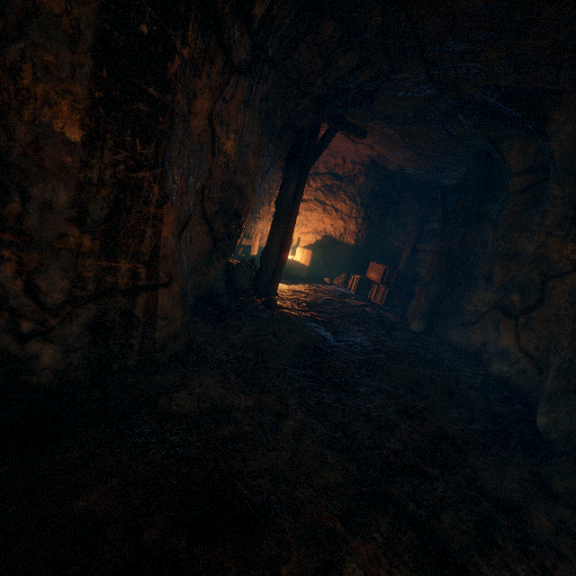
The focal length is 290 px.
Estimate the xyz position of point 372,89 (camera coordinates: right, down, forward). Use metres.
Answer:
(1.55, -3.65, 5.30)

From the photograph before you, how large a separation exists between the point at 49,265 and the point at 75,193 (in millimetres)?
568

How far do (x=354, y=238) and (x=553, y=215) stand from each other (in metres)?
6.60

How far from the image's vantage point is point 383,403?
345cm

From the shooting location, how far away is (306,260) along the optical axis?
1072 cm

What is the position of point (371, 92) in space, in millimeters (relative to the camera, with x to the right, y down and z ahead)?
(1570, -3690, 5430)

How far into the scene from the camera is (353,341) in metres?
5.27

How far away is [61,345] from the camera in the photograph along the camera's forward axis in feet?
7.68

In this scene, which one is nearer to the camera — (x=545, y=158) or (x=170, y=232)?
(x=170, y=232)

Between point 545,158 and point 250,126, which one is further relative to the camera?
point 545,158

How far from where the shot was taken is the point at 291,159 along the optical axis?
595 centimetres

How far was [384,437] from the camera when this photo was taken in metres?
2.85

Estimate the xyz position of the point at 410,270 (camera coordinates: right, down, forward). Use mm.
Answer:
(4656, -665, 10914)

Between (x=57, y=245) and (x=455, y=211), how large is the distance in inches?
307

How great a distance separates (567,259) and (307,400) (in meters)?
4.45

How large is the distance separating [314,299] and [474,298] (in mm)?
3843

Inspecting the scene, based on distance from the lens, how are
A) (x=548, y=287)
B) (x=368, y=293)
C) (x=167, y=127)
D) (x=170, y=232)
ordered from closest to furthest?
(x=167, y=127) < (x=170, y=232) < (x=548, y=287) < (x=368, y=293)

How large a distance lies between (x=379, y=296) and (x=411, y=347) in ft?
12.2

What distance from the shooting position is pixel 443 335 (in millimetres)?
7398

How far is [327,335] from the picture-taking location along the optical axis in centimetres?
527

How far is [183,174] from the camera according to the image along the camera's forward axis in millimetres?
2939

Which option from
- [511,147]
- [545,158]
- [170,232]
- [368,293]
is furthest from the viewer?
[368,293]
